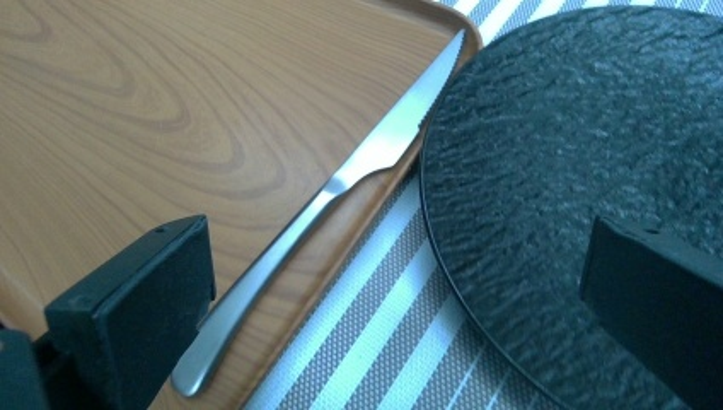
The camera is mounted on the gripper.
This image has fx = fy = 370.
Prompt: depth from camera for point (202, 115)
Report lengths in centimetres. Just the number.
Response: 21.5

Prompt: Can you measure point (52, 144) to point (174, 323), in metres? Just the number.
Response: 0.211

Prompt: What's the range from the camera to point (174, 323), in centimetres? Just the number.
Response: 7.3

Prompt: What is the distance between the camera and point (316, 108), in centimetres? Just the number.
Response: 21.1

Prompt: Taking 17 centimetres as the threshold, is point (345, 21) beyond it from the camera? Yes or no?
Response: yes

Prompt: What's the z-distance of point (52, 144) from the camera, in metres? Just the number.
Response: 0.215

